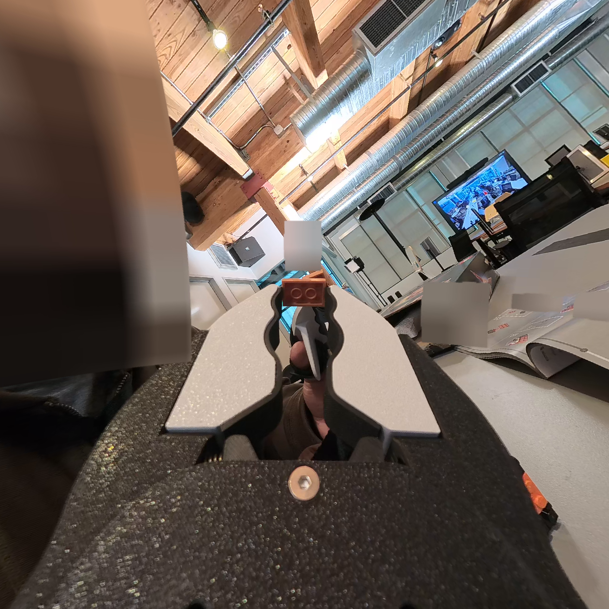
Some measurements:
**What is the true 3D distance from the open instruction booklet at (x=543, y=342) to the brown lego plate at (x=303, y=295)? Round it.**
approximately 18 centimeters

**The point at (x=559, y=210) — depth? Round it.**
approximately 173 centimeters

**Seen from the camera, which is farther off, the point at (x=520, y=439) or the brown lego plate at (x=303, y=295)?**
the point at (x=520, y=439)

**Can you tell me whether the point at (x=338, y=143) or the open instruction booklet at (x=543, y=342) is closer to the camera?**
the open instruction booklet at (x=543, y=342)

